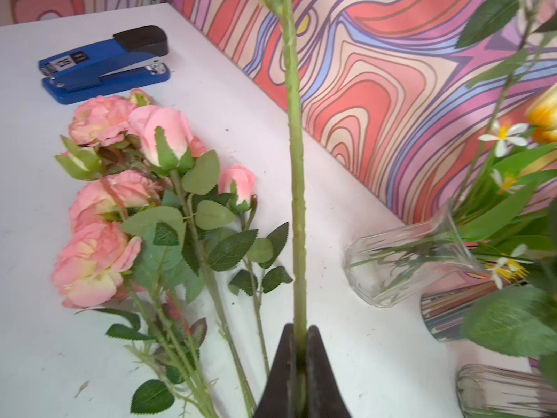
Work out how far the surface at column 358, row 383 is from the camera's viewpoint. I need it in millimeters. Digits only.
310
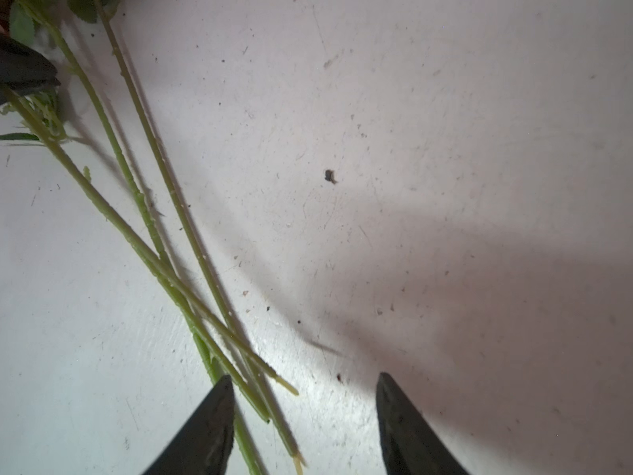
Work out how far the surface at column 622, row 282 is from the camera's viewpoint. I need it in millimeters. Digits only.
109
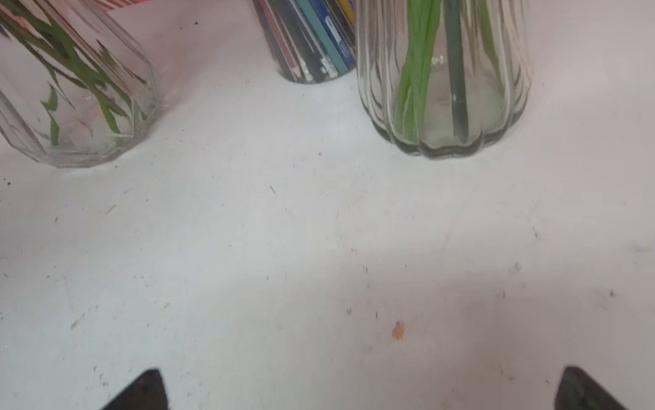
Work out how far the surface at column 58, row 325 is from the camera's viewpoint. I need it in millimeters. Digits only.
268
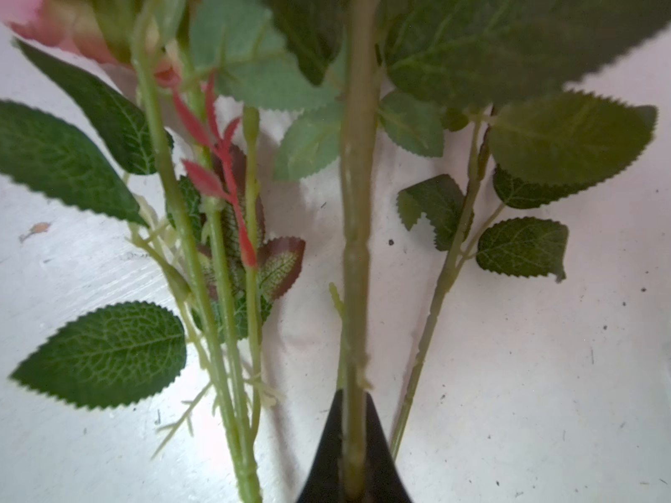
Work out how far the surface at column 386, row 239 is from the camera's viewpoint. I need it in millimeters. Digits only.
127
